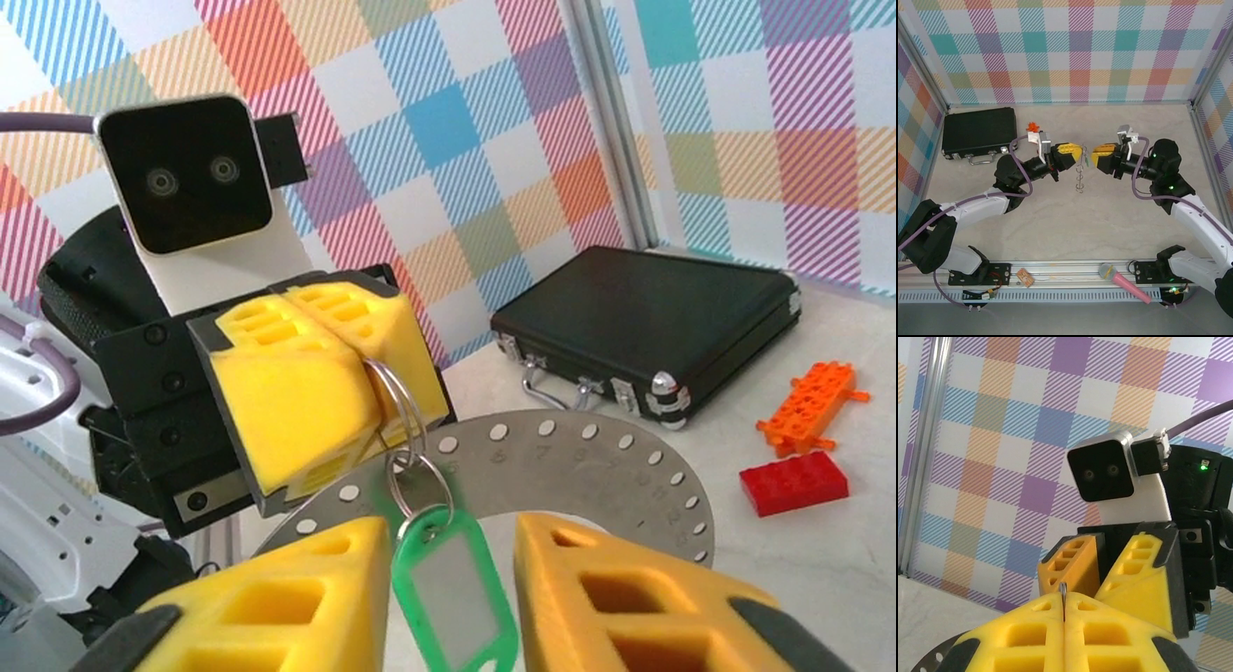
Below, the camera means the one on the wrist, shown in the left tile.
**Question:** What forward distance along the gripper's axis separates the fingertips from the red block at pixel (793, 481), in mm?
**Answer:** 252 millimeters

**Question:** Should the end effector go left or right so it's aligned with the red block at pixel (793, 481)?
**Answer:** right

